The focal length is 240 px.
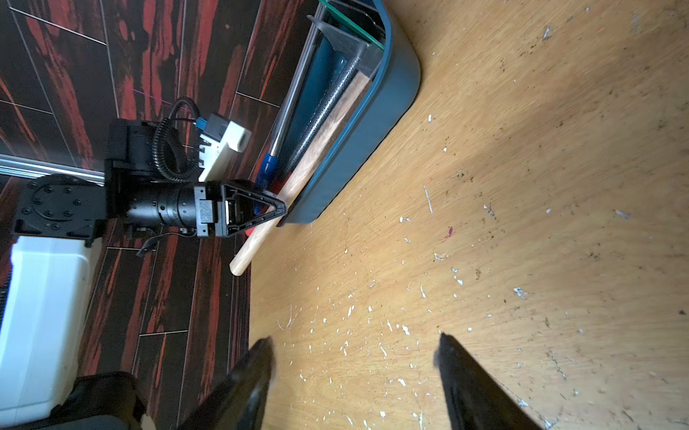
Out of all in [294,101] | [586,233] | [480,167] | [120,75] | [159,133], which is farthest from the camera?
[120,75]

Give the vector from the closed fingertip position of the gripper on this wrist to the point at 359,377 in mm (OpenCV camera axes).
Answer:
(12, 147, 214)

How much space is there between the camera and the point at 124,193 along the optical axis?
0.993 ft

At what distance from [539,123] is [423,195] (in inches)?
4.44

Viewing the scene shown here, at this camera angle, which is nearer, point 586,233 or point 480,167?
point 586,233

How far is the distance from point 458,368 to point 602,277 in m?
0.130

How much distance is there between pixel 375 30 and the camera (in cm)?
30.5

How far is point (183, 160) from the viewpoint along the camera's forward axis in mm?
323

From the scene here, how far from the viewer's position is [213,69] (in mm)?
533

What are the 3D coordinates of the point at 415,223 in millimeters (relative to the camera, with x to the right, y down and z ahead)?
(74, 10, 268)

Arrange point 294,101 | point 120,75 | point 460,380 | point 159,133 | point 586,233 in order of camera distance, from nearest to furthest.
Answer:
point 460,380 → point 586,233 → point 159,133 → point 294,101 → point 120,75

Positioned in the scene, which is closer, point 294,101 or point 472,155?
point 472,155

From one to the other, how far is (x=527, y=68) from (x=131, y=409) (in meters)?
0.546

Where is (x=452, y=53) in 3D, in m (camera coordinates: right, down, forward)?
(0.111, -0.159, 0.257)

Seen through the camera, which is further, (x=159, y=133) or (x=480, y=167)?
(x=159, y=133)

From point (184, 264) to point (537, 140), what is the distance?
0.950 metres

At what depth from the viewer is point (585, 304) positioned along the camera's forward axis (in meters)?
0.150

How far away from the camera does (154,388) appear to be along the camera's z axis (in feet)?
2.098

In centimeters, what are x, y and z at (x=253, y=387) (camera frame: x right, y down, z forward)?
(-3.4, 5.7, 8.5)

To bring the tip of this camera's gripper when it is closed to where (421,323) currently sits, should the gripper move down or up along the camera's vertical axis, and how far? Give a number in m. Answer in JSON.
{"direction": "down", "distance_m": 0.054}

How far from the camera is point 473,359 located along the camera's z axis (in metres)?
0.080

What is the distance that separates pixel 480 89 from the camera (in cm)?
22.6

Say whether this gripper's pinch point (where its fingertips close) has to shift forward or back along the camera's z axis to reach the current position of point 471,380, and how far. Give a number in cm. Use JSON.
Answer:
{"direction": "back", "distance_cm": 2.0}

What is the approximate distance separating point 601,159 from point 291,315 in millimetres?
505

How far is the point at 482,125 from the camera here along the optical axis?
22.0 cm

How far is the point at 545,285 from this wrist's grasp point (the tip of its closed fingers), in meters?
0.153

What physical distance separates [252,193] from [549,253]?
1.024 ft
